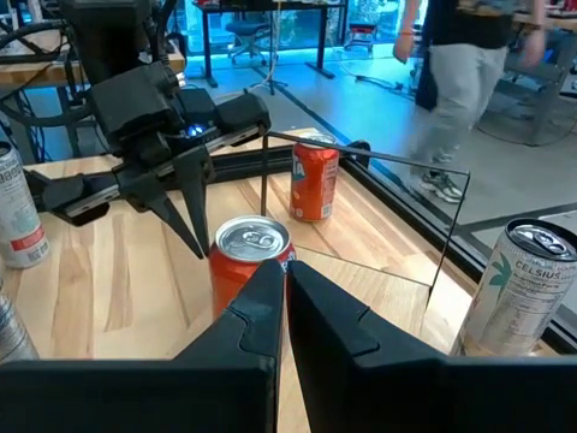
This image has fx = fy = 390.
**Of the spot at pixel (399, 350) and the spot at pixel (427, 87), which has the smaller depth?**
the spot at pixel (399, 350)

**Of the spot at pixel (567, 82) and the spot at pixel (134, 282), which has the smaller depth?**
the spot at pixel (134, 282)

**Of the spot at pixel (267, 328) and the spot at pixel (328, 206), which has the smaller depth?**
the spot at pixel (267, 328)

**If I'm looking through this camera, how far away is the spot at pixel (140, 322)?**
0.42 meters

